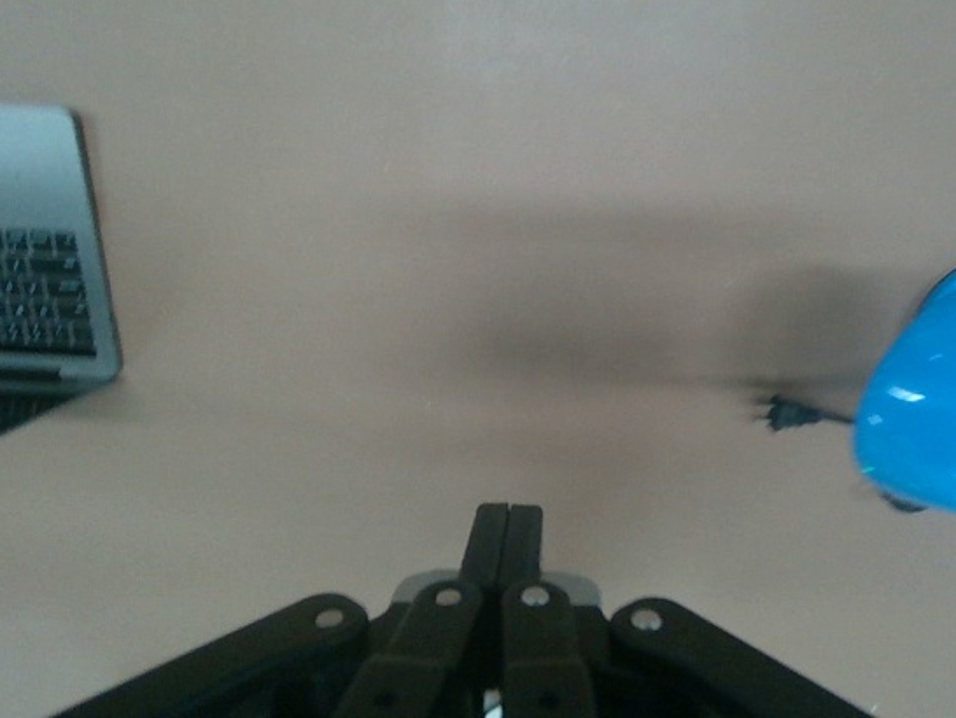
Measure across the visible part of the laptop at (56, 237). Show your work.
True span ≈ 23.6 cm
Opposite edges: (56, 107), (56, 403)
Apparent span = 403 − 107 = 296 px
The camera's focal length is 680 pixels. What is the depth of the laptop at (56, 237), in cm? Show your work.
Depth = focal length × true span ÷ apparent span = 680 × 23.6 ÷ 296 = 54.2 cm
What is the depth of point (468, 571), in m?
0.127
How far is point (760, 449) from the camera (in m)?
0.549
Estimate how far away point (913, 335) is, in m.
0.303
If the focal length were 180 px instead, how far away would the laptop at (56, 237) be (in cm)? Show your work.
Depth = focal length × true span ÷ apparent span = 180 × 23.6 ÷ 296 = 14.4 cm
